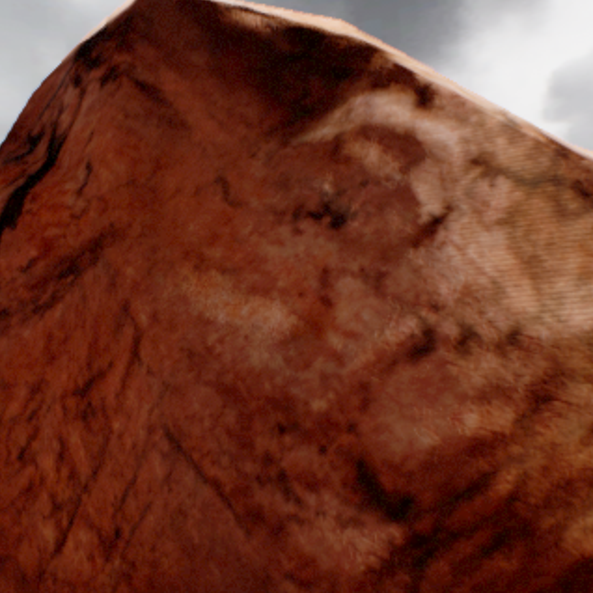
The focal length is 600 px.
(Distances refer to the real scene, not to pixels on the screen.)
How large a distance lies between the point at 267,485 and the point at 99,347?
2351mm

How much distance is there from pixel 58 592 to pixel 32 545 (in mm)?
637

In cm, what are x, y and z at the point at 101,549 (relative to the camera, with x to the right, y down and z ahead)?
(-176, 227, 510)

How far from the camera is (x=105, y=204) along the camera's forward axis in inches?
239

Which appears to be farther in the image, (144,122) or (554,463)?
(144,122)

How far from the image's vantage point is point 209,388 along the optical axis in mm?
4752

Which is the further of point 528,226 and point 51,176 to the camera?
point 51,176

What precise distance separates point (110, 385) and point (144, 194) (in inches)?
76.2

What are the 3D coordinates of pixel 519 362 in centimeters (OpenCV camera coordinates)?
(140, 43, 422)

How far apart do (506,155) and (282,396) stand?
7.89ft

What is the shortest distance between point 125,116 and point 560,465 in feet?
16.7

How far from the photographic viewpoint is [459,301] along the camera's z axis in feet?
14.5

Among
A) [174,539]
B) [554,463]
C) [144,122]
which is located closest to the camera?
[554,463]

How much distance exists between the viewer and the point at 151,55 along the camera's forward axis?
6.29 metres

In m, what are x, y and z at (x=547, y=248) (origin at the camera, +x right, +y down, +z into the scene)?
(1.65, -0.32, 4.44)

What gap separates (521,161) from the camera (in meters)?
4.69

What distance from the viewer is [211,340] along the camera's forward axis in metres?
4.92

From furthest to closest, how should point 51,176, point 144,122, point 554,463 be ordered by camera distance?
point 51,176 > point 144,122 > point 554,463

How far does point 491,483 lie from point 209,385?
6.88 feet

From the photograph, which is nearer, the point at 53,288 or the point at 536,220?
the point at 536,220

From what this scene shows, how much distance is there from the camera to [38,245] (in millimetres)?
6474

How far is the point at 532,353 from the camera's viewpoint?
4222mm

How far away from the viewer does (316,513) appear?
4.14 meters
